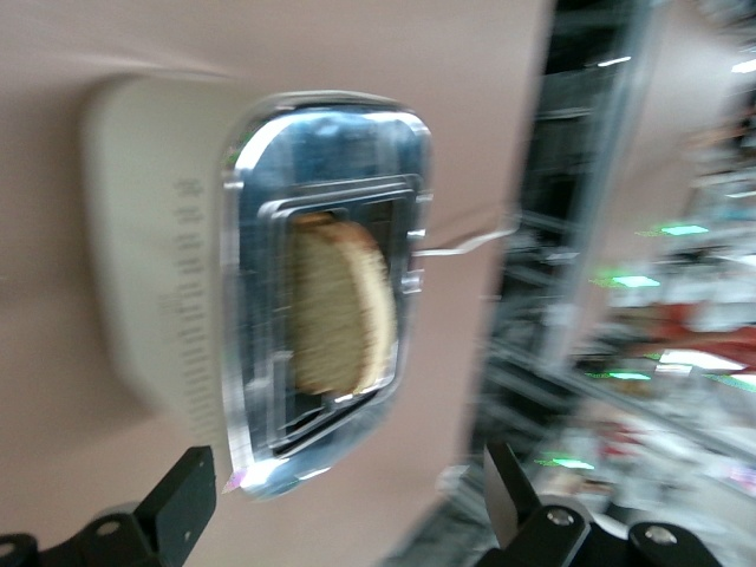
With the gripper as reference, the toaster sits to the left.
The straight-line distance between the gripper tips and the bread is 9.2 centimetres.
